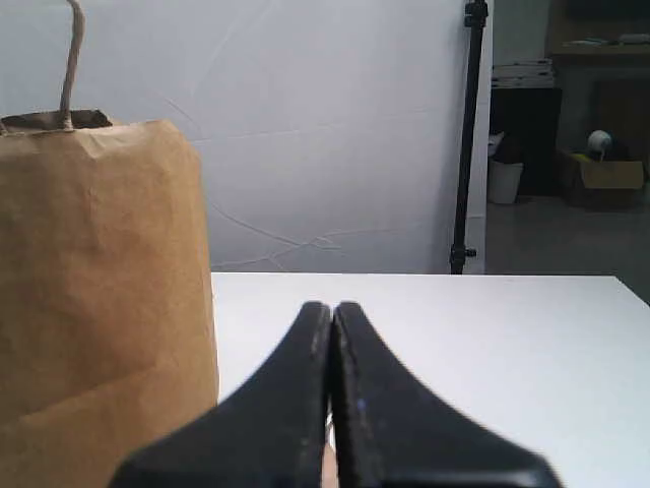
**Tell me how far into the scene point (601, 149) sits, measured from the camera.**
139.8 inches

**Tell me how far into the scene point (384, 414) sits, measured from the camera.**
2.7 inches

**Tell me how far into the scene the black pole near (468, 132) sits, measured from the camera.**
35.7 inches

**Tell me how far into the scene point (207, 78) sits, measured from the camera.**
35.9 inches

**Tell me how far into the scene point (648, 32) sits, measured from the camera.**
132.6 inches

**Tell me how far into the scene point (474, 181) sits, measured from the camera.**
37.8 inches

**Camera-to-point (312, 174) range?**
37.8 inches

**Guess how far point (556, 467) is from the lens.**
15.3 inches

